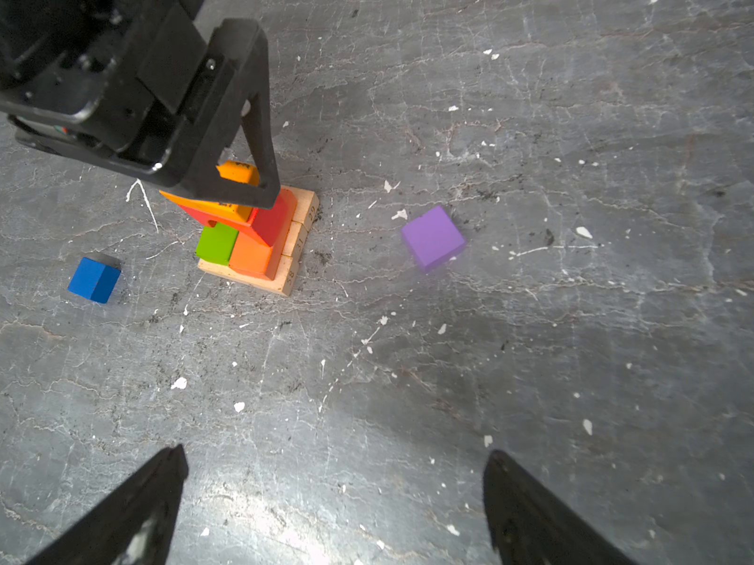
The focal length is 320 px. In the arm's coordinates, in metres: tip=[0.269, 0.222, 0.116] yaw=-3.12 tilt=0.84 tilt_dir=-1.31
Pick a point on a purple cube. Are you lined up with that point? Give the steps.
Purple cube: at (432, 236)
Spot straight below the gripper: (374, 431)
Error right in the image: about 0.044 m
Error up in the image: about 0.108 m
Image right, in the arm's axes = (cos(yaw), sin(yaw)) = (cos(-3.12), sin(-3.12)) = (-1.000, -0.022)
Image up, in the arm's axes = (-sin(yaw), cos(yaw)) = (0.022, -1.000)
Move = error right * image right + error up * image up = 0.044 * (-1.000, -0.022) + 0.108 * (0.022, -1.000) = (-0.042, -0.109) m
Goal = tip + move = (0.269, 0.222) + (-0.042, -0.109) = (0.227, 0.113) m
Distance to move = sqrt((-0.042)^2 + (-0.109)^2) = 0.117 m
Lined up (within 0.02 m)? 0.117 >= 0.02, so no
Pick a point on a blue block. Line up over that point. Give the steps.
Blue block: at (93, 281)
Spot straight below the gripper: (374, 431)
Error right in the image: about -0.226 m
Error up in the image: about 0.106 m
Image right, in the arm's axes = (cos(yaw), sin(yaw)) = (cos(-3.12), sin(-3.12)) = (-1.000, -0.022)
Image up, in the arm's axes = (-sin(yaw), cos(yaw)) = (0.022, -1.000)
Move = error right * image right + error up * image up = -0.226 * (-1.000, -0.022) + 0.106 * (0.022, -1.000) = (0.228, -0.101) m
Goal = tip + move = (0.269, 0.222) + (0.228, -0.101) = (0.497, 0.121) m
Distance to move = sqrt(0.228^2 + (-0.101)^2) = 0.249 m
Lined up already (within 0.02 m)? 0.249 >= 0.02, so no
